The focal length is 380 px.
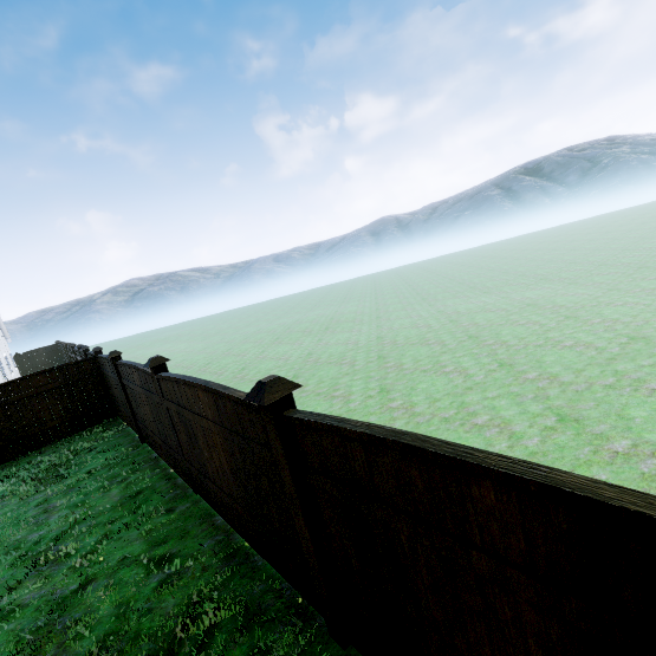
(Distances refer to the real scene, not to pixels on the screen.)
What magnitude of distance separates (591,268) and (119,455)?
18669mm

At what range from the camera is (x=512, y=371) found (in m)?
7.31

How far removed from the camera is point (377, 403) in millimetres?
7584

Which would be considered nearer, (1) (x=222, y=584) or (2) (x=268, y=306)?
(1) (x=222, y=584)

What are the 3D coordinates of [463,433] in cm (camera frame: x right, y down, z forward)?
(204, 157, 565)

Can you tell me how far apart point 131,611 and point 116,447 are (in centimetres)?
599

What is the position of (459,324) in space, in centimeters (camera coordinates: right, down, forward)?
(422, -12, 1205)

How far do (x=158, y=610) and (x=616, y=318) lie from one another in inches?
406

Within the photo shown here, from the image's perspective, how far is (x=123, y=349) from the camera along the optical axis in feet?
118

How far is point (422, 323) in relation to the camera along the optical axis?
44.7ft

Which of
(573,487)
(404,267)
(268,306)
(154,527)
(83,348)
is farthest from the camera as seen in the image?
(404,267)

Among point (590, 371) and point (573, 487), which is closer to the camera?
point (573, 487)

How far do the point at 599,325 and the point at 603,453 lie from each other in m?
5.40

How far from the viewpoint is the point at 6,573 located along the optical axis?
5402mm

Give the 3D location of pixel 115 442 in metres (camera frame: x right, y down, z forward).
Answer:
(-5.28, 2.84, 9.64)

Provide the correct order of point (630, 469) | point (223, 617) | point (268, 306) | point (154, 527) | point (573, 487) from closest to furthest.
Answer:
point (573, 487) → point (223, 617) → point (630, 469) → point (154, 527) → point (268, 306)

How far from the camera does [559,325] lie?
933 centimetres

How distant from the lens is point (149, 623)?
3.88 m

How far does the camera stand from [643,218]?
1207 inches

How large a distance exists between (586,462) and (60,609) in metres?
6.08

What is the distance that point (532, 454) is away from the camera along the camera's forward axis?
15.5 feet

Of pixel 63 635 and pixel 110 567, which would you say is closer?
pixel 63 635

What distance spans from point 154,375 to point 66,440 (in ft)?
24.7
